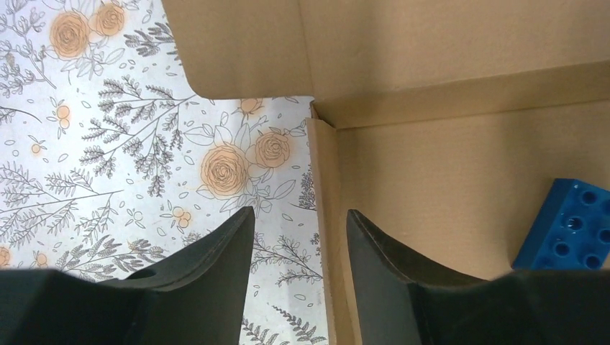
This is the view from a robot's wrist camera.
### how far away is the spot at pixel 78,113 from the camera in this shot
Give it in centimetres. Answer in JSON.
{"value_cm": 26.0}

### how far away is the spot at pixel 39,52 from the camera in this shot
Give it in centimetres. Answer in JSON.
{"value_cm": 26.7}

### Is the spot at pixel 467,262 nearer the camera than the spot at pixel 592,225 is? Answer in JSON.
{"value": false}

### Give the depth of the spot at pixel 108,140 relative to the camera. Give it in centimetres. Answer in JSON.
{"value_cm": 25.5}

